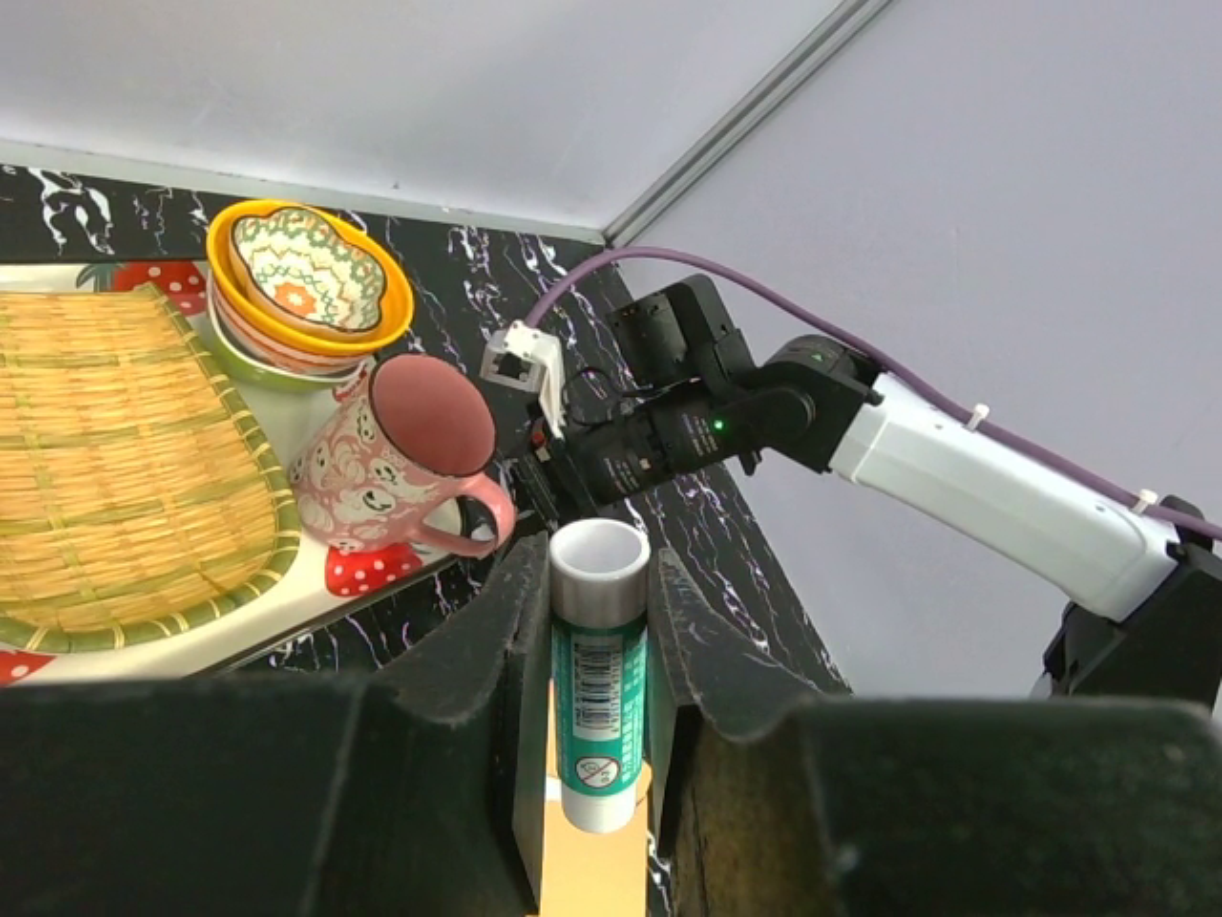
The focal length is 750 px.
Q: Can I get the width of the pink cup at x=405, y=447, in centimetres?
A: 11.3 centimetres
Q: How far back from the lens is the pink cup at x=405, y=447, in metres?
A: 0.424 metres
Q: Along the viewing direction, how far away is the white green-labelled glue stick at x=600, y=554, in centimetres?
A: 14.2 centimetres
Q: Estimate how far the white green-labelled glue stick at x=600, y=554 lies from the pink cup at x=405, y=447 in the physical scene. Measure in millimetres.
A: 306 millimetres
